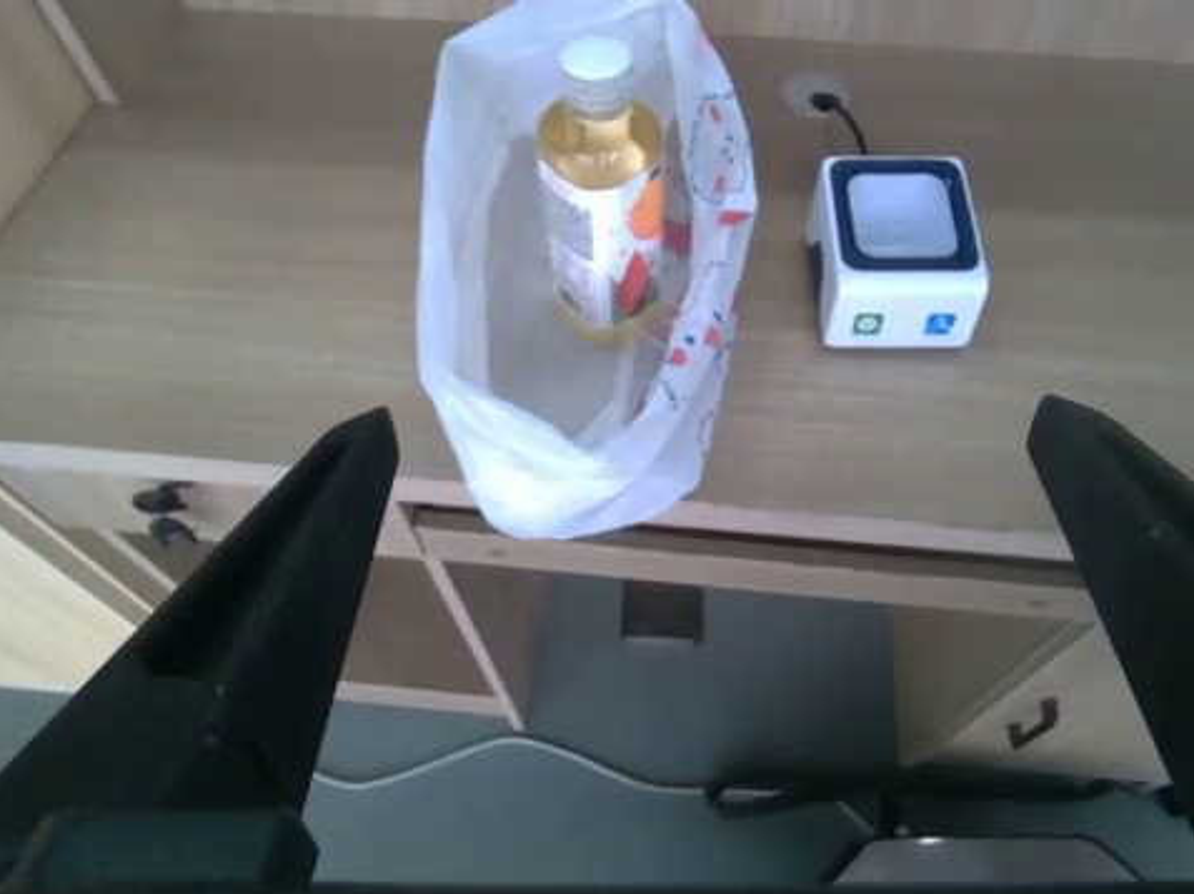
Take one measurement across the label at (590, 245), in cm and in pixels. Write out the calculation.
True span ≈ 6.2 cm
Opposite edges: (549, 245), (659, 245)
Span in the image = 659 − 549 = 110 px
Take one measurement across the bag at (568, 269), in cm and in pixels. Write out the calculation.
True span ≈ 17.7 cm
Opposite edges: (419, 269), (742, 269)
Span in the image = 742 − 419 = 323 px
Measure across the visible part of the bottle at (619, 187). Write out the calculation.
True span ≈ 6.2 cm
Opposite edges: (544, 187), (662, 187)
Span in the image = 662 − 544 = 118 px
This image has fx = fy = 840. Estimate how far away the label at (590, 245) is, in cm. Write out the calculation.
Depth = focal length × true span ÷ span in the image = 840 × 6.2 ÷ 110 = 47.3 cm
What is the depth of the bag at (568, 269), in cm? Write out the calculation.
Depth = focal length × true span ÷ span in the image = 840 × 17.7 ÷ 323 = 46.0 cm
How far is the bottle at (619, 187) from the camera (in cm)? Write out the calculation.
Depth = focal length × true span ÷ span in the image = 840 × 6.2 ÷ 118 = 44.1 cm
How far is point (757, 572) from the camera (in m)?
0.552
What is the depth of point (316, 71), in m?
0.689
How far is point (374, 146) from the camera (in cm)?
63.5
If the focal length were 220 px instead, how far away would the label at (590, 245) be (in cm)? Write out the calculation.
Depth = focal length × true span ÷ span in the image = 220 × 6.2 ÷ 110 = 12.4 cm
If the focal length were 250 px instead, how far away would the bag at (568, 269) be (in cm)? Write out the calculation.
Depth = focal length × true span ÷ span in the image = 250 × 17.7 ÷ 323 = 13.7 cm
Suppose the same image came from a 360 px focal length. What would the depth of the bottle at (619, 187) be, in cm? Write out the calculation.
Depth = focal length × true span ÷ span in the image = 360 × 6.2 ÷ 118 = 18.9 cm
